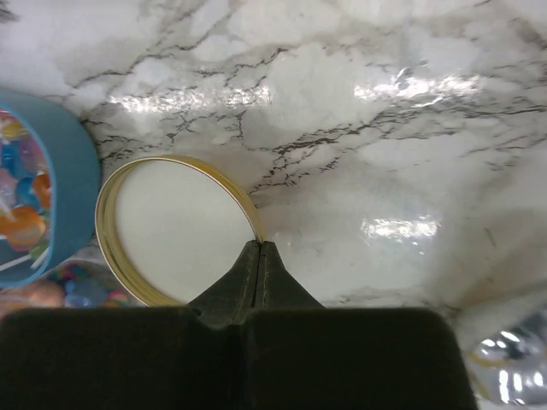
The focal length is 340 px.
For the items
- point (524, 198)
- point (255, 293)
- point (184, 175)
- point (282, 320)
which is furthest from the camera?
point (524, 198)

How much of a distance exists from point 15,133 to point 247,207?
14.2cm

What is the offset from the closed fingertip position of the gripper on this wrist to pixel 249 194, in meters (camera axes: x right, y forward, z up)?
(-0.009, 0.045, 0.027)

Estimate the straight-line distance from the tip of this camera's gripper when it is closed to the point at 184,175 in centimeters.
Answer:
4.9

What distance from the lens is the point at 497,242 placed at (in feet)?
0.594

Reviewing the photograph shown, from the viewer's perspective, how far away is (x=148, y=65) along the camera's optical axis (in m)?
0.182

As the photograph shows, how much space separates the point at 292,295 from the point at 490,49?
6.07 inches

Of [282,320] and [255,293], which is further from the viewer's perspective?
[255,293]

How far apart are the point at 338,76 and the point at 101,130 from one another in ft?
0.456

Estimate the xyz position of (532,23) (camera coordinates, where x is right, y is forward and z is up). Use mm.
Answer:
(117, 152, 84)

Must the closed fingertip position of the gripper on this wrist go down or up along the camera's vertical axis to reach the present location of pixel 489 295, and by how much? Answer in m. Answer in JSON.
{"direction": "down", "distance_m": 0.031}

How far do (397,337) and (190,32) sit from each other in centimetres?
18.5

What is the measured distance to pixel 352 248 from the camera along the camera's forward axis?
19.4 cm

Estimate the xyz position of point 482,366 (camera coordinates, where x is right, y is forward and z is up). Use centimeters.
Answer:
(10.5, 16.9, -8.2)

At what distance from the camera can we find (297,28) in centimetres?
16.7

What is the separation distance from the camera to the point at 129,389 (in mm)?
30

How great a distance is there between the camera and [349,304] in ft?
0.669

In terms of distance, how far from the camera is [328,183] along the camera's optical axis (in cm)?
18.6

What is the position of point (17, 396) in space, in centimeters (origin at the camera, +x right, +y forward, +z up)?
(-2.3, 3.0, -1.7)

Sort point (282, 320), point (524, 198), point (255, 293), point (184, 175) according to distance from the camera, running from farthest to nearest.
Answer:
point (524, 198) > point (184, 175) > point (255, 293) > point (282, 320)

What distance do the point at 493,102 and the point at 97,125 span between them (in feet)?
0.702

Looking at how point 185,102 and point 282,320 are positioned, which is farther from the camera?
point 185,102

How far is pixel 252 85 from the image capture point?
0.177m

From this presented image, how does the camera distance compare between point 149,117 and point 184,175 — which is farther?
point 149,117

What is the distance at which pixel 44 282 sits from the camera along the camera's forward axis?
0.196 meters

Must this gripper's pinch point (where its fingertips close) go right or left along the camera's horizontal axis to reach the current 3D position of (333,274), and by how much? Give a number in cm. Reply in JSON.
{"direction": "right", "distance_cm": 4.1}

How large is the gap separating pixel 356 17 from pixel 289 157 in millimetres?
76
